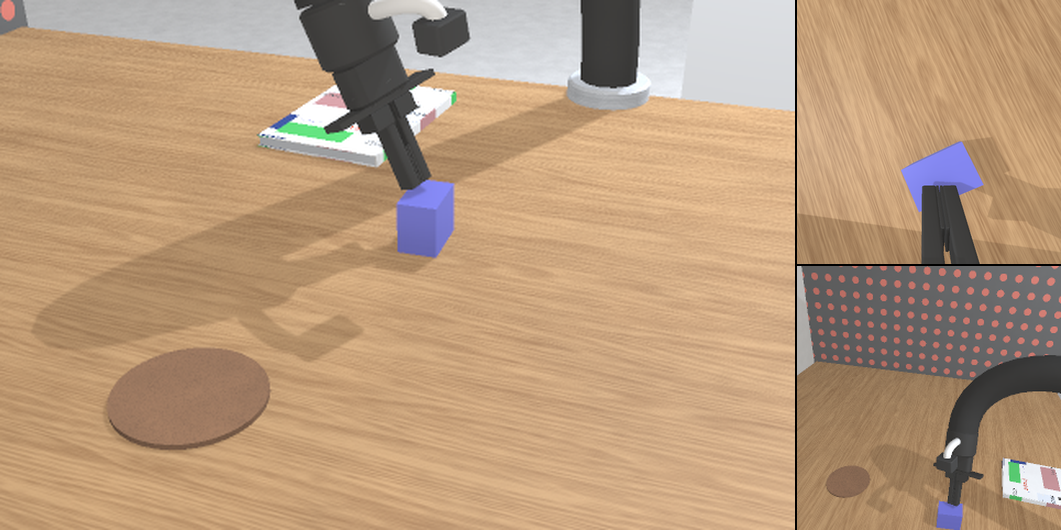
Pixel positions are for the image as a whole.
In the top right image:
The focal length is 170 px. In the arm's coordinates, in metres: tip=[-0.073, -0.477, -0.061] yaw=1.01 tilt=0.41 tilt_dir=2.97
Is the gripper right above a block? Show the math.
Block: pixel (942, 172)
Where the gripper would land: (939, 192)
Offset right in the image ≈ 0.003 m
Offset up in the image ≈ 0.015 m
Image right, in the arm's axes = (cos(yaw), sin(yaw)) = (cos(1.01), sin(1.01)) = (0.532, 0.847)
Image up, in the arm's axes = (-sin(yaw), cos(yaw)) = (-0.847, 0.532)
Move = offset right * image right + offset up * image up = 0.003 * (0.532, 0.847) + 0.015 * (-0.847, 0.532) = (-0.011, 0.011) m
Goal = tip + move = (-0.073, -0.477) + (-0.011, 0.011) = (-0.084, -0.466) m
Length of the move = sqrt((-0.011)^2 + 0.011^2) = 0.016 m
Lined up (within 0.02 m)? 0.016 < 0.02, so yes
